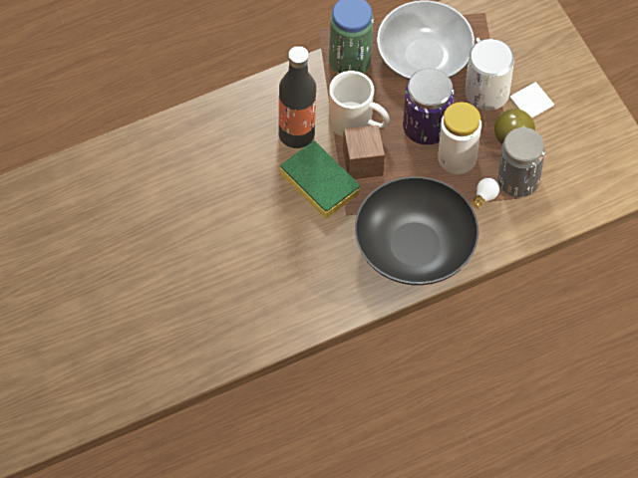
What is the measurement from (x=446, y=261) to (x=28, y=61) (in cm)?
157.0

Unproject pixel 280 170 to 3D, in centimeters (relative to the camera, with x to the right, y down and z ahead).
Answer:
(-6.2, -11.1, 486.8)

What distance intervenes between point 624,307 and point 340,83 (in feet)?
3.800

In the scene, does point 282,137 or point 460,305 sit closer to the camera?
point 282,137

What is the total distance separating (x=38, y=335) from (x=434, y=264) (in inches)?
25.18

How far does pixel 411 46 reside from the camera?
16.422ft

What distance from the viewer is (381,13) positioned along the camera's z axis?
6.165 meters

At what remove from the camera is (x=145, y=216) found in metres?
4.834

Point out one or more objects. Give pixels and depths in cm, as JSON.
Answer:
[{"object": "can", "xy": [488, 74], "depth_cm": 485.5}, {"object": "bowl", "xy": [416, 230], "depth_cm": 482.5}]

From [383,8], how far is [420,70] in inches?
53.00

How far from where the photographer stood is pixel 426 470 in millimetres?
5640

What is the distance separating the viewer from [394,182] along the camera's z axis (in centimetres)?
481.9

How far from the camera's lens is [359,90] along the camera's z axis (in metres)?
4.910

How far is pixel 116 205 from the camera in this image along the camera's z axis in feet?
15.890

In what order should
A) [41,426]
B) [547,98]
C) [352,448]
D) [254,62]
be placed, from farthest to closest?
[254,62], [352,448], [547,98], [41,426]

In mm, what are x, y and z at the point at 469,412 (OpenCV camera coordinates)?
(285, 331, 5704)

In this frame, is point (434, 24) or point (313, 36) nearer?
point (434, 24)

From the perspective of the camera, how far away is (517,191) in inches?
190.71
